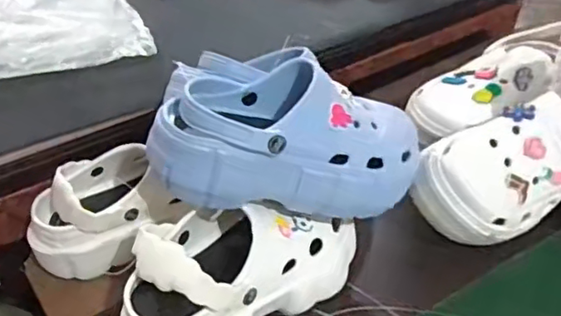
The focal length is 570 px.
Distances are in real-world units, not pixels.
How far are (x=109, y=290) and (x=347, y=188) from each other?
0.255m

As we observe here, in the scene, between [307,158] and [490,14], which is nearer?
[307,158]

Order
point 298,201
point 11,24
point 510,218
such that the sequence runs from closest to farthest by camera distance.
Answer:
point 298,201, point 510,218, point 11,24

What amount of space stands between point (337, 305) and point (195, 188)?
18.6 centimetres

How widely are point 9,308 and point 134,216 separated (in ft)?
0.757

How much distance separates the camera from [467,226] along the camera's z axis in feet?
1.960

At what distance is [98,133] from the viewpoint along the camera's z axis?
0.594m

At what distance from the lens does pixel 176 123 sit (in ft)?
1.651

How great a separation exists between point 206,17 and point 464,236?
435 millimetres

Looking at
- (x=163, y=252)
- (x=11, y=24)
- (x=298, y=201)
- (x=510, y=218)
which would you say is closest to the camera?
(x=163, y=252)

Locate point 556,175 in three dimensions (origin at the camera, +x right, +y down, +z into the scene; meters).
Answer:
(0.254, 0.014, 0.626)

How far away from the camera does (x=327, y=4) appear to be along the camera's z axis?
34.34 inches

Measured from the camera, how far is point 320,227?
563 millimetres

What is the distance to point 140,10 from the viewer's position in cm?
80.0

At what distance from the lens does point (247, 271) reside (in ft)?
1.599

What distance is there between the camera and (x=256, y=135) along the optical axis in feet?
1.550

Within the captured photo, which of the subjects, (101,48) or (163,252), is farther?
(101,48)

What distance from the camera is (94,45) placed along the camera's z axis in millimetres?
700

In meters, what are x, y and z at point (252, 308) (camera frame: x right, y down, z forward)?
(-0.027, 0.125, 0.495)

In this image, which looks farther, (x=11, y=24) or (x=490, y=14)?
(x=490, y=14)

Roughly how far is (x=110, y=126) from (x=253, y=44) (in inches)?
9.47

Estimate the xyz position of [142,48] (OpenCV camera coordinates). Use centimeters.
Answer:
(-17.9, -14.2, 71.8)

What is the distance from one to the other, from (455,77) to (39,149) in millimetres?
507
